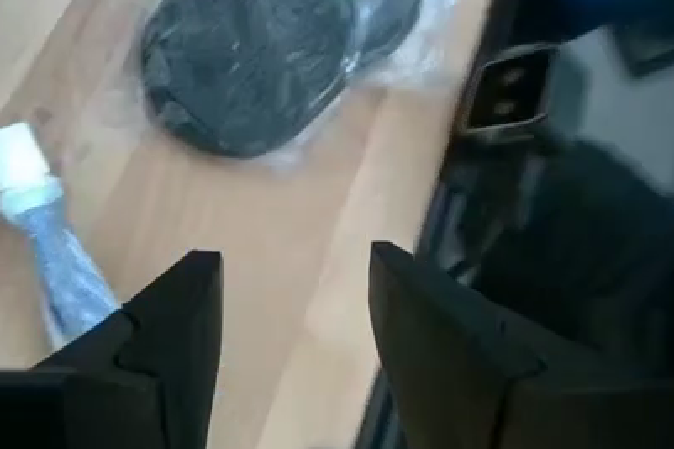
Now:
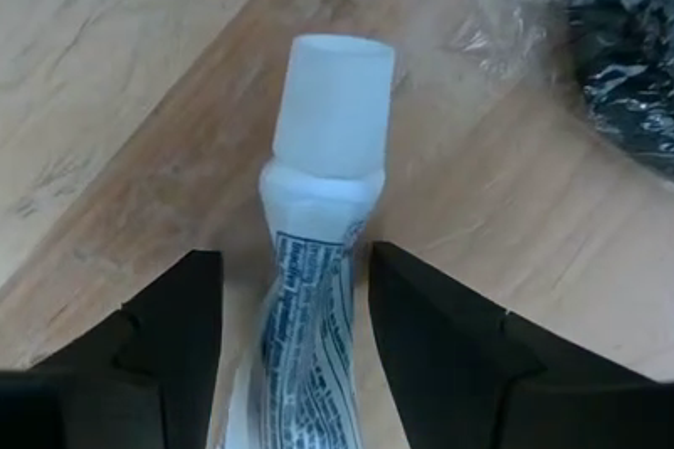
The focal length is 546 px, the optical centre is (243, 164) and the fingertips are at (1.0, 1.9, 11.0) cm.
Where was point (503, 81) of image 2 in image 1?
[135, 135]
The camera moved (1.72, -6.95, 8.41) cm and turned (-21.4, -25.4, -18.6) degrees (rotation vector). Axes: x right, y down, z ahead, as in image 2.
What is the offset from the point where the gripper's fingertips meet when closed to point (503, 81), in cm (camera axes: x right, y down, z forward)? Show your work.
Match in image 1: (135, 135)
Lens distortion: small
Corrected for the turn = (135, 135) rotated by (21.4, 25.4, 18.6) degrees = (436, -82)
Disparity in y = -82 − 81 = -163 px
Pixels from centre = -82 − 164 = -246 px
Depth = (focal length × move down − pixels from centre × move ahead) / disparity = (546 × (-6.95) − (-246) × 8.41) / (-163) = (-3794.7 − (-2068.86)) / (-163) = -1725.84 / (-163) = 10.6 cm
Right of the camera = (x − centre x) × depth / focal length = (503 − 243) × 10.6 / 546 = 5.0 cm
Down from the camera = (y − centre y) × depth / focal length = (81 − 164) × 10.6 / 546 = -1.6 cm
Offset = (right, down, depth) − fingertips = (5.0, -1.6, 10.6) − (1.0, 1.9, 11.0) = (4.0, -3.5, -0.4) cm
Between the fingers? no
